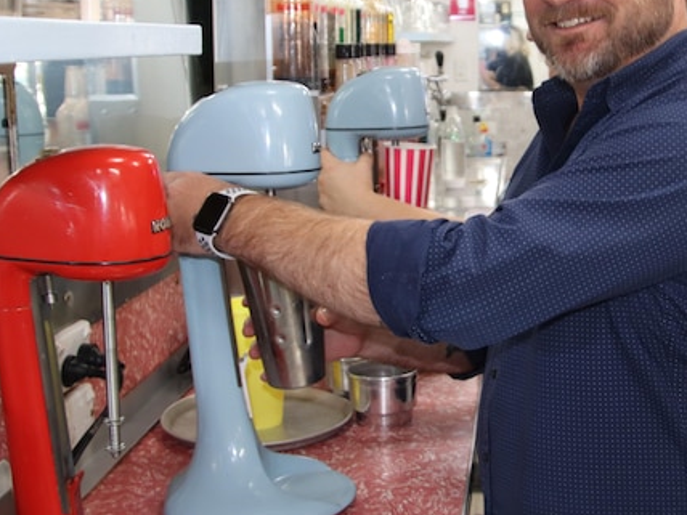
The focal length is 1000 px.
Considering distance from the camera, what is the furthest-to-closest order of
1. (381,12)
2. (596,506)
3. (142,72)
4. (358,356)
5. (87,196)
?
(381,12)
(142,72)
(358,356)
(596,506)
(87,196)

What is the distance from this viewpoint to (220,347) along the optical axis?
136 cm

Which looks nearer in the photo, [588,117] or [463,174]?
[588,117]

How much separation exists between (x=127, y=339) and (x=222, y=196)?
623 millimetres

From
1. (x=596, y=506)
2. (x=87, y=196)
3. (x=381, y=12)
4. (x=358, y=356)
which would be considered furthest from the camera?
(x=381, y=12)

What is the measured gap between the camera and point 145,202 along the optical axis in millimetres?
1018

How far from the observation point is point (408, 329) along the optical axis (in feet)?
3.79

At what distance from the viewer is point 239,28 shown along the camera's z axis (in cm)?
209

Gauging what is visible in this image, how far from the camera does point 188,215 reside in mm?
1224

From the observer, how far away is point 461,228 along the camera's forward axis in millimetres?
1150

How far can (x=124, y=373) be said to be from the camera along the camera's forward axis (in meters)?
1.73

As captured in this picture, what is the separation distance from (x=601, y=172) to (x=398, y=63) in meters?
2.18

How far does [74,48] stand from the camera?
78 cm

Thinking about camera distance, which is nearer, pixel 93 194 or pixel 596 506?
pixel 93 194

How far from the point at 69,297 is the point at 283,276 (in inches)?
18.8

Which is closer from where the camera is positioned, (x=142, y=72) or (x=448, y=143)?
(x=142, y=72)

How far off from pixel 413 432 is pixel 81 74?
811mm

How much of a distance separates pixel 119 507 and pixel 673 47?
99 centimetres

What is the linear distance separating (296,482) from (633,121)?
0.67m

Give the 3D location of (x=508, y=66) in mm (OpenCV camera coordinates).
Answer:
(1083, -1260, 6472)

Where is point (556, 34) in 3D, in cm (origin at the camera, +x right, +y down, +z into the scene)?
(32, -34, 147)

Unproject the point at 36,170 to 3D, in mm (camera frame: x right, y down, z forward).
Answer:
(-293, -85, 998)

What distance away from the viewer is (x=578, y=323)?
129cm
